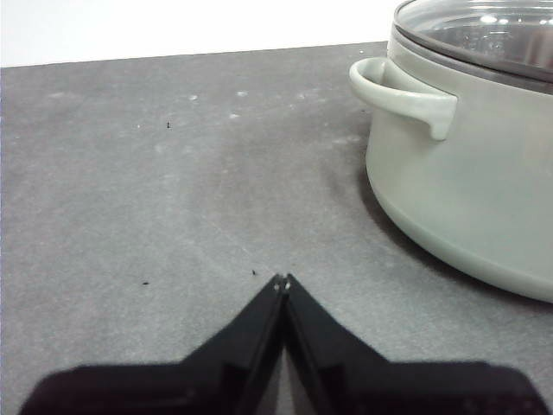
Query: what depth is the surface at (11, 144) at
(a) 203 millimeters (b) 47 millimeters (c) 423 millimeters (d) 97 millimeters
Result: c
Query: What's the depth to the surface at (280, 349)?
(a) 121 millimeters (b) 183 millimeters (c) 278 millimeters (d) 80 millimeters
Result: a
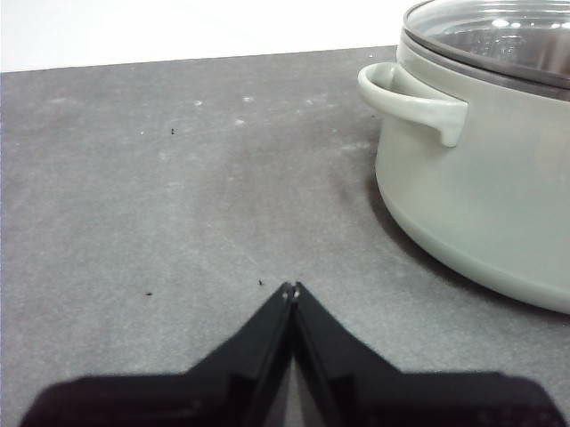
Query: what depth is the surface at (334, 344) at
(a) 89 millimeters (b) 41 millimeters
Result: a
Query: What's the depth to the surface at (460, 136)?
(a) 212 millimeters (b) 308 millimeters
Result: a
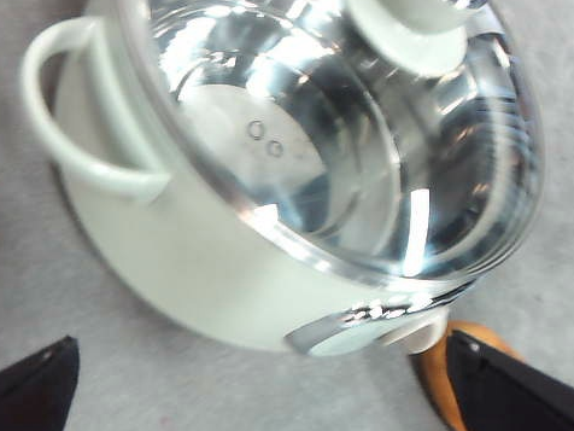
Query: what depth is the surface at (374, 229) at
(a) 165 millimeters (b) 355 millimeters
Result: b
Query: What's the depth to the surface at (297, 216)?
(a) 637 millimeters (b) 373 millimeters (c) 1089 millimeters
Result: b
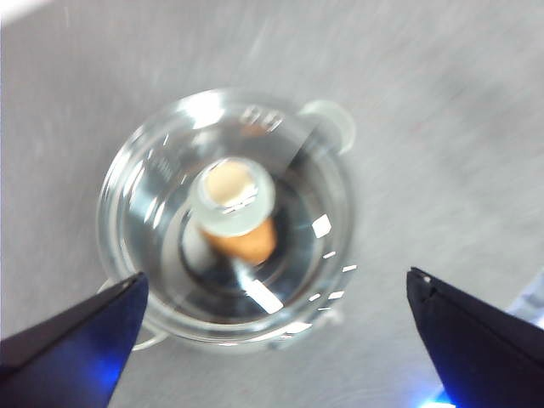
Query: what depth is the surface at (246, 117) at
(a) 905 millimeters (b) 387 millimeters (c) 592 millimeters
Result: b
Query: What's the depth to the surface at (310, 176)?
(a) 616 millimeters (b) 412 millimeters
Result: b
